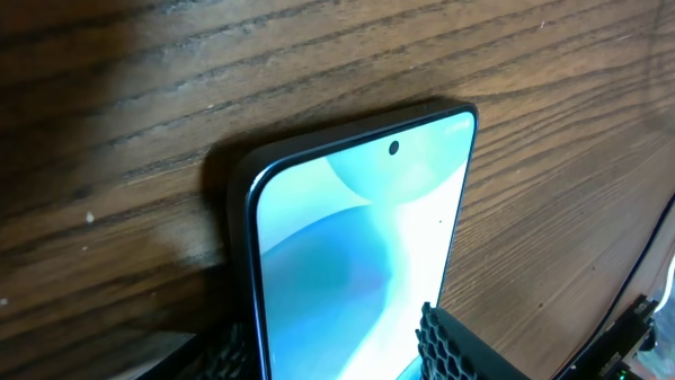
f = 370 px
<question>please estimate depth for the spot at pixel column 307, row 117
In metres, please. Leave out the unit.</question>
<answer>0.082</answer>
<question>Next: depth of the spot at pixel column 342, row 283 minus depth of the spot at pixel column 181, row 149. In metres, please. Leave out the unit.</question>
<answer>0.024</answer>
<question>Determine the distance from the spot at pixel column 497, row 194 to the spot at pixel column 453, row 7. In metres, please. Leave out the unit.</question>
<answer>0.079</answer>
